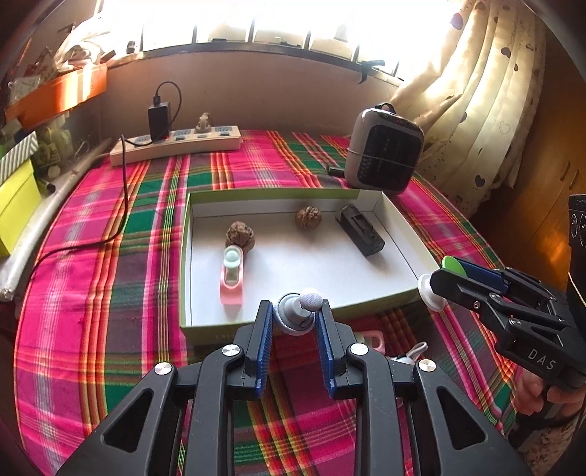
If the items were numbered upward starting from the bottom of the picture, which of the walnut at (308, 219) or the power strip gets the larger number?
the power strip
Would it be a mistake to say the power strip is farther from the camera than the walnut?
no
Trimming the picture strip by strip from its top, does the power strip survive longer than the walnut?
no
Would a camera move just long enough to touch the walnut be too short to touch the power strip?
yes
